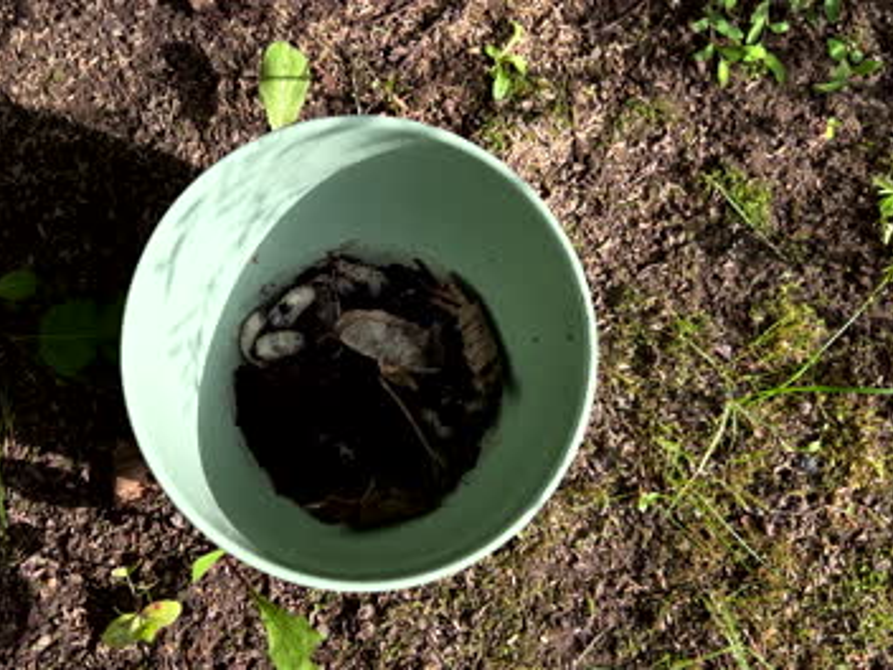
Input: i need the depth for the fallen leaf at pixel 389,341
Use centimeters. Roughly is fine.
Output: Roughly 109 centimeters
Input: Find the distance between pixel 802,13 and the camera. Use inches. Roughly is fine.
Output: Roughly 46 inches
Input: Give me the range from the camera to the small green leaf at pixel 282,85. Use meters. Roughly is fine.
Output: Roughly 1.09 meters
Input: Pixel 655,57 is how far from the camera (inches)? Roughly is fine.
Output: Roughly 46 inches
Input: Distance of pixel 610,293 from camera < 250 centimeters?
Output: Yes
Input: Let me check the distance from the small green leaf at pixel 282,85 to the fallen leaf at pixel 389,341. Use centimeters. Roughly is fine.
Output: Roughly 19 centimeters
